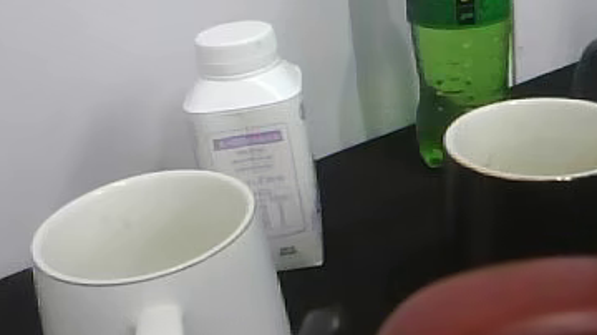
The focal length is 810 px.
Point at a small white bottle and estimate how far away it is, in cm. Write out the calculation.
Location: (244, 100)
Edge pixels: (196, 155), (308, 139)
Apparent size = √((308 − 196)² + (155 − 139)²) = 113 px
Real size ≈ 5.3 cm
Depth = focal length × real size / apparent size = 810 × 5.3 / 113 = 38.0 cm
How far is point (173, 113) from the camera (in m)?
0.476
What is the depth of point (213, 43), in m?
0.380
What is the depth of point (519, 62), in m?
0.629
